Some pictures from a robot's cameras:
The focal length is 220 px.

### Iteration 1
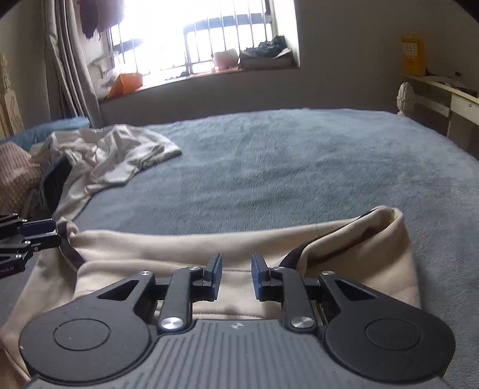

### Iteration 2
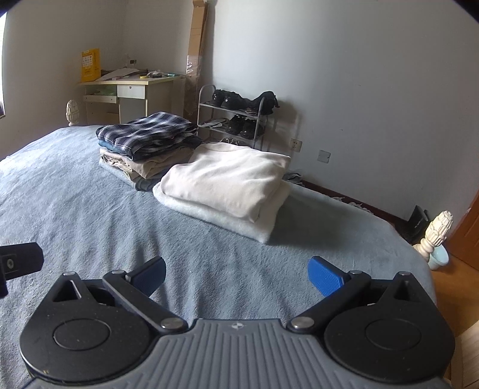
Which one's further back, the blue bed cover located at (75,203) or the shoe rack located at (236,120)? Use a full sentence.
Depth comparison of the blue bed cover located at (75,203) and the shoe rack located at (236,120): the farther is the shoe rack.

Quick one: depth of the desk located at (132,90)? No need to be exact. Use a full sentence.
The camera sees the desk located at (132,90) at a depth of 1.19 m.

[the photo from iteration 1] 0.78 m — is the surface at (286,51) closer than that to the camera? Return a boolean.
False

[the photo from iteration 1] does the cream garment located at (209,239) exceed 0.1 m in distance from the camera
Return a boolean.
True

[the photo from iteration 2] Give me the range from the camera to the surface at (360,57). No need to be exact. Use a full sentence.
The surface at (360,57) has a depth from the camera of 1.01 m.

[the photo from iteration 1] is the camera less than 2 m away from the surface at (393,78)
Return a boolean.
True

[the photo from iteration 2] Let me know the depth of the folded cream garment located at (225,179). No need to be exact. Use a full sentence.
The folded cream garment located at (225,179) sits 0.44 m from the camera.

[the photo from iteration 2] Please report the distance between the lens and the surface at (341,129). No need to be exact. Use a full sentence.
The image puts the surface at (341,129) at a depth of 1.32 m.

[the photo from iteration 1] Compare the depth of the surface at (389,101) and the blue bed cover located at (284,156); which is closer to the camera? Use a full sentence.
For the surface at (389,101) versus the blue bed cover located at (284,156), closer to the camera is the blue bed cover located at (284,156).

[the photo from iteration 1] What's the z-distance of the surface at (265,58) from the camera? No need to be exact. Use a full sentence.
The estimated depth of the surface at (265,58) from the camera is 1.22 m.

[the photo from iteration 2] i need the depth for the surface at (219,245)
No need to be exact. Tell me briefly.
The camera depth at the surface at (219,245) is 0.44 m.

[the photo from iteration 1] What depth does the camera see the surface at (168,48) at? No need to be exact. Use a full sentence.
Seen from the camera, the surface at (168,48) lies at a depth of 1.64 m.

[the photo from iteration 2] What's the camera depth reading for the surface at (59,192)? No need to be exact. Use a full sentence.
The estimated depth of the surface at (59,192) from the camera is 0.48 m.

